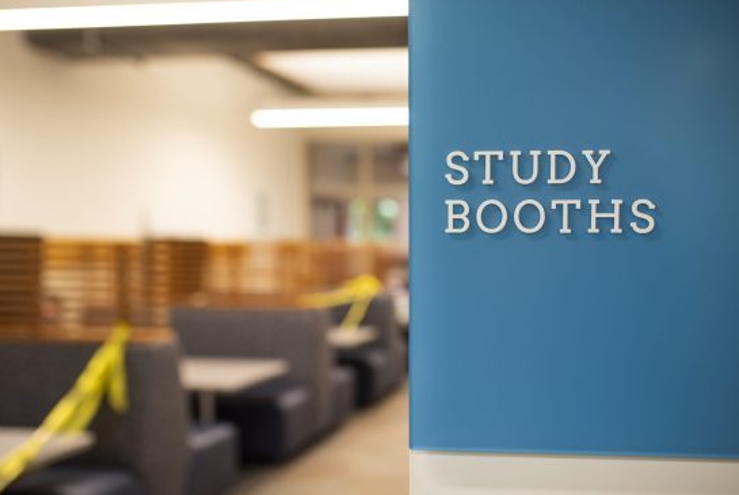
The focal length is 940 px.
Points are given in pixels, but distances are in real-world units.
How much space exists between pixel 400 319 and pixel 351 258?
945mm

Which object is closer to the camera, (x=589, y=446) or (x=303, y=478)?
(x=589, y=446)

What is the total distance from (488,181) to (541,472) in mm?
662

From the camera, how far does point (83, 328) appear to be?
14.5ft

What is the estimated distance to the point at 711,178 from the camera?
206 centimetres

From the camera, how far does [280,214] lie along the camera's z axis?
13556mm

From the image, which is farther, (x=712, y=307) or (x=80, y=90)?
(x=80, y=90)

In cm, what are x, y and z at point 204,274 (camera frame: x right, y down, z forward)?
(-121, 20, 686)

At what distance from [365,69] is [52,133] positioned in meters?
4.42

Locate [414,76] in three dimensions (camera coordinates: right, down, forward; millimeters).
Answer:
(101, -387, 2127)

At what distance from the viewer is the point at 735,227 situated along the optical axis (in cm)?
205

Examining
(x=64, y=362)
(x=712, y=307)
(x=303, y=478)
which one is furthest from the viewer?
(x=303, y=478)

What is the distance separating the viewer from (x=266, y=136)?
1302 cm

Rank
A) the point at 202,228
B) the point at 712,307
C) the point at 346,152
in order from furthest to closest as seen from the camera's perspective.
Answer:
1. the point at 346,152
2. the point at 202,228
3. the point at 712,307

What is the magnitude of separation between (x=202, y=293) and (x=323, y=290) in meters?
3.21

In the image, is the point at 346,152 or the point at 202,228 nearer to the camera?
the point at 202,228

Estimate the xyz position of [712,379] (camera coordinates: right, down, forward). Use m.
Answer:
(0.75, 0.29, 2.06)

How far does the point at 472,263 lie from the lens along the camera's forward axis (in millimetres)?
2114

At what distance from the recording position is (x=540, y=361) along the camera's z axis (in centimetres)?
210

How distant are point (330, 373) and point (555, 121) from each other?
18.1 feet

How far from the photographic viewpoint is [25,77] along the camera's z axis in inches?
293

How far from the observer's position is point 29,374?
429 cm

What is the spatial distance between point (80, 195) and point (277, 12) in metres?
4.31
